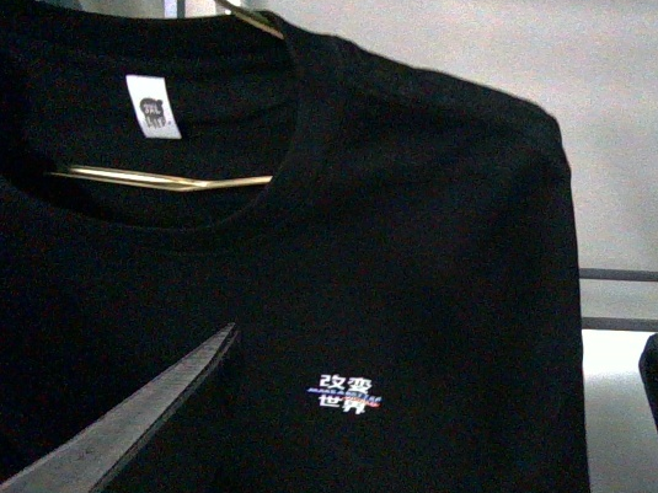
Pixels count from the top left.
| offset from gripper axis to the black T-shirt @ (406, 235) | Left: 0.4cm / down: 4.3cm. |
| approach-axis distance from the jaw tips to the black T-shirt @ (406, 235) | 13.0cm. |
